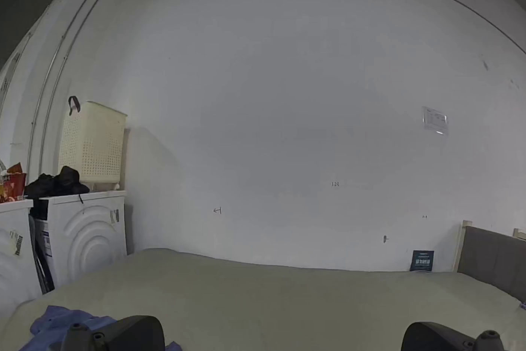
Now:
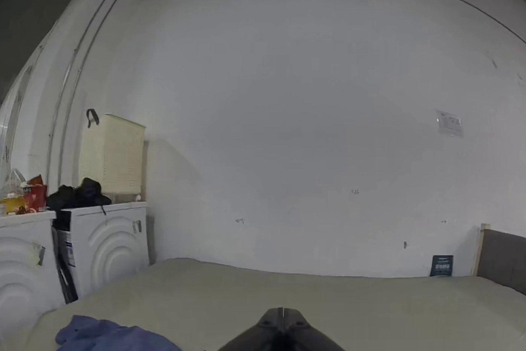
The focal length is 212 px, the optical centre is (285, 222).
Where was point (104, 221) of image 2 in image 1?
[81, 210]
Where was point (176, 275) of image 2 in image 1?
[152, 265]
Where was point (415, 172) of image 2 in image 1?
[397, 166]
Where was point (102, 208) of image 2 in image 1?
[79, 196]
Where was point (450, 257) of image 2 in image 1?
[431, 253]
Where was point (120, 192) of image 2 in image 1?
[98, 181]
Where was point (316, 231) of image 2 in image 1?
[294, 222]
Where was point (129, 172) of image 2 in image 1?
[109, 161]
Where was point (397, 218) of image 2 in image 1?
[377, 211]
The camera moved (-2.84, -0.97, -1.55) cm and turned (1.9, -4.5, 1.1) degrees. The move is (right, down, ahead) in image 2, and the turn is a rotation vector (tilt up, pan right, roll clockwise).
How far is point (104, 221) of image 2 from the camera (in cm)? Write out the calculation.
Match in image 1: (81, 210)
Lens distortion: too large to triangulate
Depth by eye ~ 77.8 cm
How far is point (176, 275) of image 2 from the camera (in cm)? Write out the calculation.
Match in image 1: (152, 265)
Lens distortion: too large to triangulate
Depth by eye ~ 93.7 cm
